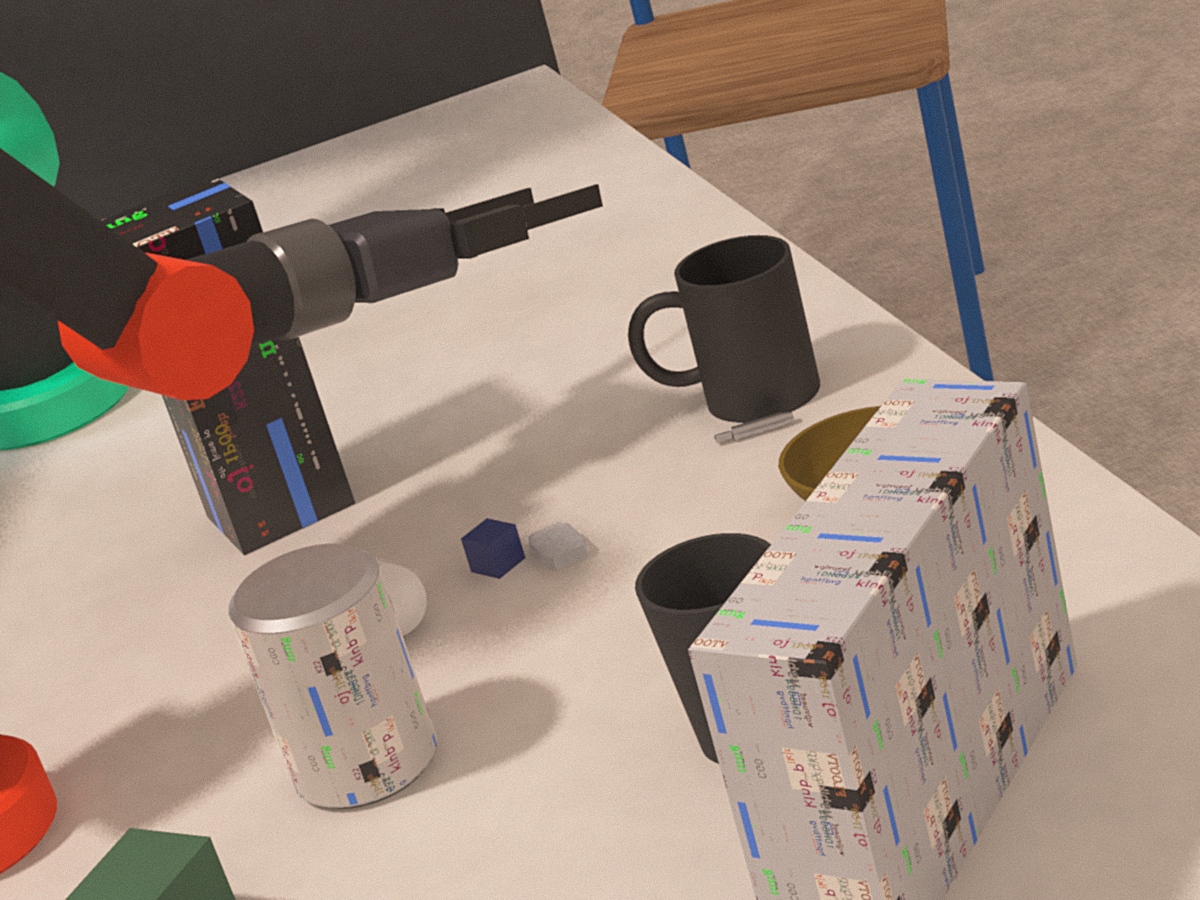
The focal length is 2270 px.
dist point (x=45, y=818) to the mug located at (x=738, y=329)?
1. 34.1in
2. 10.2in
3. 18.7in
4. 62.1in
3.
What is the depth value of the plug located at (x=755, y=427)?
1. 52.1in
2. 90.4in
3. 30.0in
4. 157.0in
1.
distance camera the box located at (x=892, y=652)
1. 34.6in
2. 50.3in
1.
Estimate depth: the mug located at (x=738, y=329).
1. 205.9in
2. 103.3in
3. 51.8in
4. 410.6in
3.
What's the length of the vector from the plug located at (x=755, y=427) to the cube located at (x=493, y=548)?
1. 20.5in
2. 12.1in
3. 7.1in
4. 34.7in
3.
How far off is point (x=443, y=769) from whoever took this picture?
1. 86.2in
2. 43.5in
2.
Quick one: depth of the cube located at (x=493, y=548)?
1. 31.3in
2. 20.0in
3. 49.1in
4. 77.0in
3.
